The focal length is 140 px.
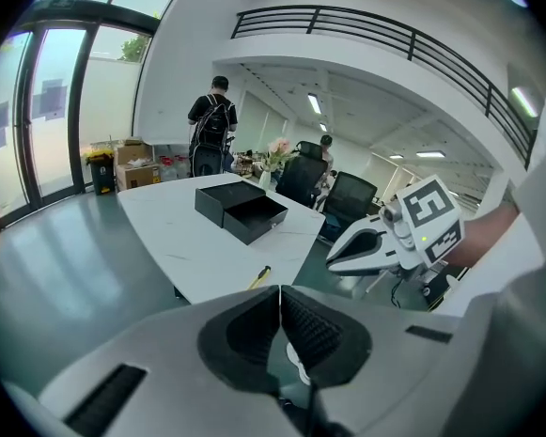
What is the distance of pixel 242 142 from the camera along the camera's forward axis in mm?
3966

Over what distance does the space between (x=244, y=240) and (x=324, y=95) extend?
153.62 inches

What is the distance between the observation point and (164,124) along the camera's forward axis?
72.15 inches

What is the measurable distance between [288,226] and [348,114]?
181.94 inches

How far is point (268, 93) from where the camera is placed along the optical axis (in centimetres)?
353.8

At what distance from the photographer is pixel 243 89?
2.818 metres

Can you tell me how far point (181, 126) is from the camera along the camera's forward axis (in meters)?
2.109

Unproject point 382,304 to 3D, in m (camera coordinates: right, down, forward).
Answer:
(1.183, 0.951, 1.173)

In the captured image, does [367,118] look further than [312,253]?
Yes

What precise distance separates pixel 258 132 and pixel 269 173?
4.509m

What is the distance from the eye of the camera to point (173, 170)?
70.51 inches

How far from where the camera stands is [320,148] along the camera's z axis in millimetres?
1480

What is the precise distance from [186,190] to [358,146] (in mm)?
5742

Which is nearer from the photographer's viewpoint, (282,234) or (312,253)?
(282,234)

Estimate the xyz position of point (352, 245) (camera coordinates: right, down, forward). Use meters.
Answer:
(0.130, 0.045, 0.209)

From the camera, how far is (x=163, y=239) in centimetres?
32.9

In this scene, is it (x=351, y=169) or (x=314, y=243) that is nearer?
(x=314, y=243)
